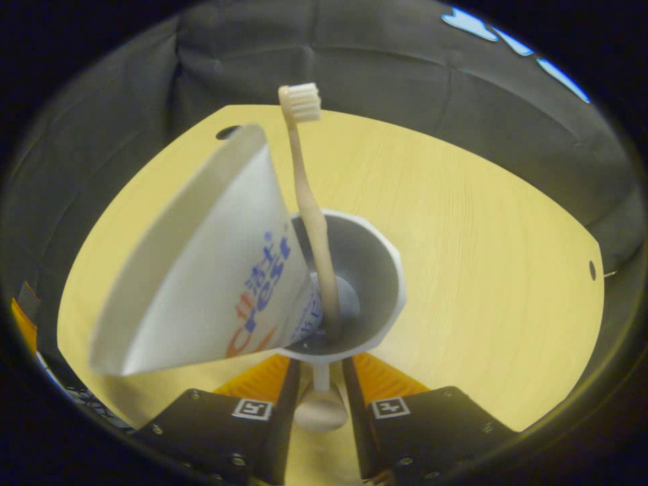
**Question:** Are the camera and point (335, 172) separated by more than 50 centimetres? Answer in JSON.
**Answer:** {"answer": false}

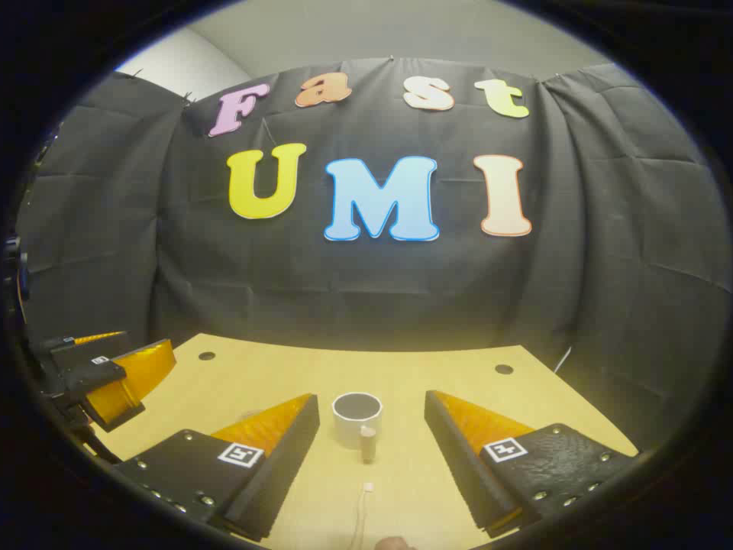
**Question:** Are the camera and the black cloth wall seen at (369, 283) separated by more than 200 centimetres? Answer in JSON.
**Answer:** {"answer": false}

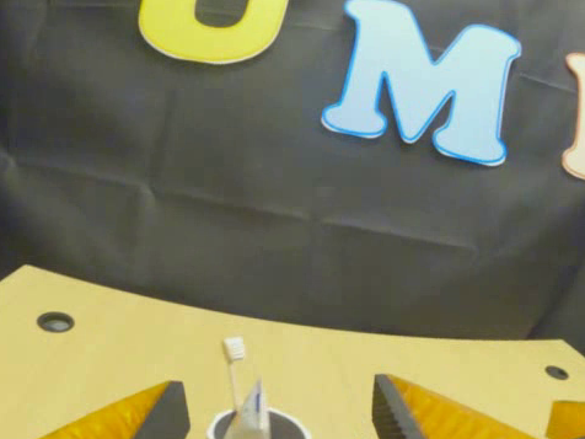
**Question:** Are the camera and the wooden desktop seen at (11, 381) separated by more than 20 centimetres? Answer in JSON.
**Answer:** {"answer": true}

